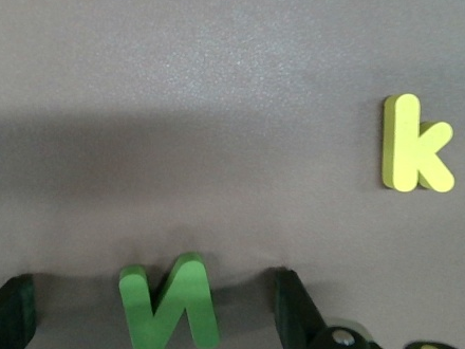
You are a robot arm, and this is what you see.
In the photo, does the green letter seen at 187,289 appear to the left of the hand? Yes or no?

no

